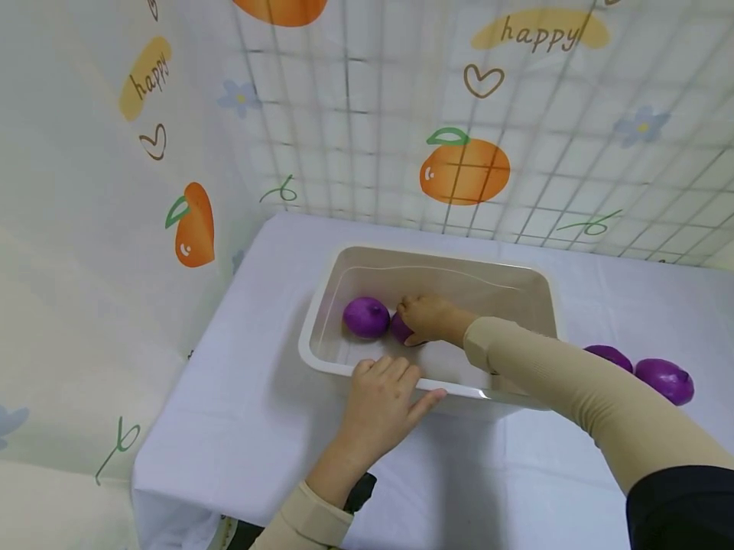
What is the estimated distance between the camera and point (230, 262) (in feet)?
2.889

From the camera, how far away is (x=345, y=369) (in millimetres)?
460

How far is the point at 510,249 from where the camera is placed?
80.1 centimetres

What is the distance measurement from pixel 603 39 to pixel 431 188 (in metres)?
0.337

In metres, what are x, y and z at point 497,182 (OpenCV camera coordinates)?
(0.235, -0.186, 0.681)

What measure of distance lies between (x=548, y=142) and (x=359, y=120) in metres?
0.304

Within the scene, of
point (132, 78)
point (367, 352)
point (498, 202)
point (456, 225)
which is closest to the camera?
point (132, 78)

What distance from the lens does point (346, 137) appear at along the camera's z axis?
671 mm

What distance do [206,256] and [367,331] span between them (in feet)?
1.076

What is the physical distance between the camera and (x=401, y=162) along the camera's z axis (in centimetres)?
68.8

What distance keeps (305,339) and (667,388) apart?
1.719 feet

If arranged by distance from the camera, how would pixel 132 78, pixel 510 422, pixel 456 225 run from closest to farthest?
1. pixel 132 78
2. pixel 510 422
3. pixel 456 225

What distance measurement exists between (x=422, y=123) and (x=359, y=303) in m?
0.338

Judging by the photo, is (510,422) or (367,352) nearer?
(510,422)

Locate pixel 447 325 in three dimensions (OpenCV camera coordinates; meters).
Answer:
(0.098, 0.068, 0.461)

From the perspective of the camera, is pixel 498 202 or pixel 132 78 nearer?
pixel 132 78

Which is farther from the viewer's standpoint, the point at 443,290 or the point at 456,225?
the point at 456,225

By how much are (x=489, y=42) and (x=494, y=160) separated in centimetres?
20.2

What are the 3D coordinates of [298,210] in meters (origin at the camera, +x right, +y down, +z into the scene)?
(-0.158, -0.165, 0.869)

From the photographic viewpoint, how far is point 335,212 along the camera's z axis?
2.797 ft

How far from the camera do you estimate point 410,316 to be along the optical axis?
54.7 centimetres

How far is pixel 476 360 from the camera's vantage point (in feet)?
1.383

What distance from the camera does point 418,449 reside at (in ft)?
1.770
